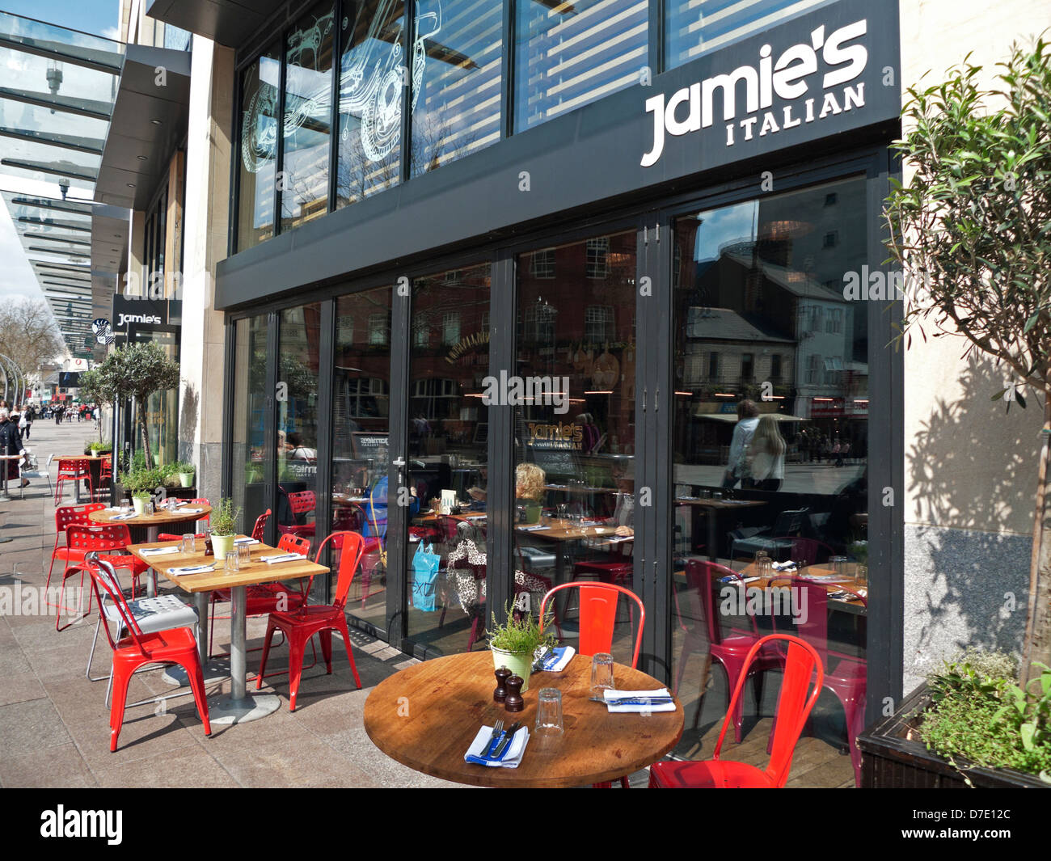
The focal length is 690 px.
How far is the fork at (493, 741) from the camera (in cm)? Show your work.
Opposite edges: (503, 720), (484, 758)
Real span across the view ≈ 13.5 cm
Span in pixels = √((503 - 484)² + (758 - 720)²) = 42 px
Depth = focal length × real span / span in pixels = 690 × 13.5 / 42 = 221.8 cm
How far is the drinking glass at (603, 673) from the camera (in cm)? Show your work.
Opposite edges: (603, 652), (601, 701)
Real span across the view ≈ 18.3 cm
Span in pixels = √((603 - 601)² + (701 - 652)²) = 49 px
Depth = focal length × real span / span in pixels = 690 × 18.3 / 49 = 257.7 cm
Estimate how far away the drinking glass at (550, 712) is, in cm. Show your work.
Opposite edges: (549, 687), (548, 736)
Real span across the view ≈ 15.8 cm
Span in pixels = √((549 - 548)² + (736 - 687)²) = 49 px
Depth = focal length × real span / span in pixels = 690 × 15.8 / 49 = 222.5 cm
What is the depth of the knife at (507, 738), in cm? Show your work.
Opposite edges: (519, 721), (493, 760)
Real span across the view ≈ 14.5 cm
Span in pixels = √((519 - 493)² + (760 - 721)²) = 47 px
Depth = focal length × real span / span in pixels = 690 × 14.5 / 47 = 212.9 cm
